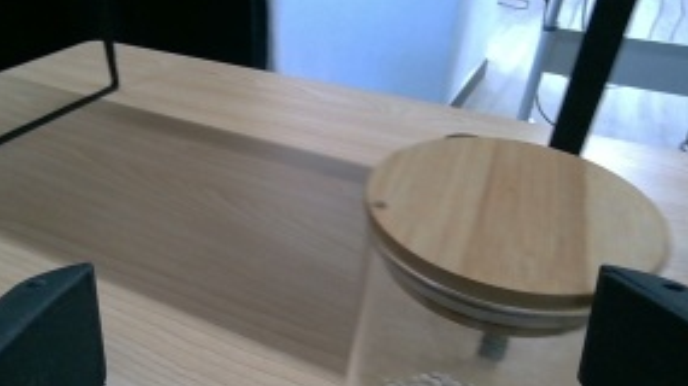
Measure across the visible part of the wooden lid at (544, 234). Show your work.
Actual span ≈ 6.3 cm
Edges: (369, 180), (657, 269)
Span in pixels = sqrt((657 - 369)^2 + (269 - 180)^2) = 301 px
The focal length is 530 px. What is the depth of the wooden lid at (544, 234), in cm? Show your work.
Distance = focal length * actual span / span in pixels = 530 * 6.3 / 301 = 11.1 cm
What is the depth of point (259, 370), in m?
0.279
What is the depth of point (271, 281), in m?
0.335
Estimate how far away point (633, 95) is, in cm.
221.3
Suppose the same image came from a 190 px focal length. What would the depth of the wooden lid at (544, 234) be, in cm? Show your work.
Distance = focal length * actual span / span in pixels = 190 * 6.3 / 301 = 4.0 cm
